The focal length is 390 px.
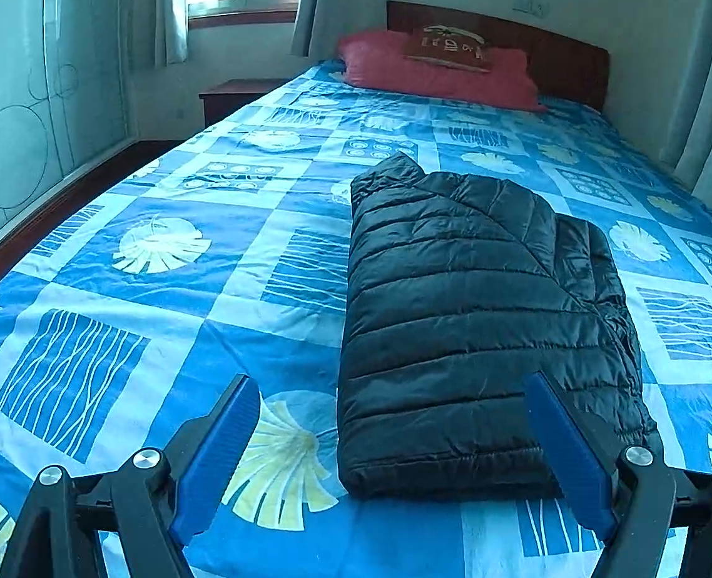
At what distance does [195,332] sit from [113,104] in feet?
7.892

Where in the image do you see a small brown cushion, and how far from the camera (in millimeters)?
[451, 45], 1315 millimeters

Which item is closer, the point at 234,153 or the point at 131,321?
the point at 131,321

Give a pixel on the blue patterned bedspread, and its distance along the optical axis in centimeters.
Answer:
(138, 296), 38.3 centimeters

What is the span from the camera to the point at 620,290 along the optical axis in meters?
0.312

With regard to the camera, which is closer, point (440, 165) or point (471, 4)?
point (440, 165)

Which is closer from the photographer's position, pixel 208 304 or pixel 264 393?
pixel 264 393

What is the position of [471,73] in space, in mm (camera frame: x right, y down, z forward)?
(452, -876, 1326)

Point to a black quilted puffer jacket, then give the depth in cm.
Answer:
[482,321], 26.9 cm

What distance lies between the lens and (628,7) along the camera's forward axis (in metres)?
1.117

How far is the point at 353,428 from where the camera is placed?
0.246m

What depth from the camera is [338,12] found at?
4.925ft

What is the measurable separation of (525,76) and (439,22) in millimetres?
513

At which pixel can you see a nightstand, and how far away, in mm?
(232, 96), 1620 mm

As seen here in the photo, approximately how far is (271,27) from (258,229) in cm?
179.5

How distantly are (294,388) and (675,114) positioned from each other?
1309 mm

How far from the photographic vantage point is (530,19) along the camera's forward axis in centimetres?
143.0

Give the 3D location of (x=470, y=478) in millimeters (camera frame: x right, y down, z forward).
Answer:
(70, 120, 212)

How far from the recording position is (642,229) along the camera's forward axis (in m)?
0.612

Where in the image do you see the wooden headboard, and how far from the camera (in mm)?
(564, 52), 1446 mm

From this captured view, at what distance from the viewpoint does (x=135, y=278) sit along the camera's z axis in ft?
1.327

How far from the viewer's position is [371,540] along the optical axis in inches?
8.68
